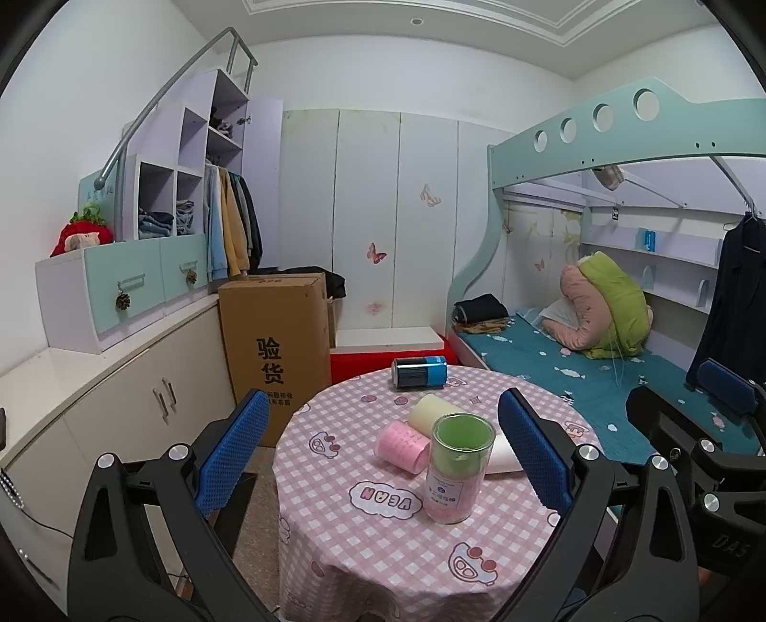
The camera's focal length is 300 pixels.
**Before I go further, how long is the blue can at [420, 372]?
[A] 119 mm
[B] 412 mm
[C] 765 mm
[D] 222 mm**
A

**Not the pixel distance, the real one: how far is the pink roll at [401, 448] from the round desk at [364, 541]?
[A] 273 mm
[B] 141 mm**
B

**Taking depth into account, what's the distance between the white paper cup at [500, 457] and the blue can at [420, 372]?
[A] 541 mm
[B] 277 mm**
B

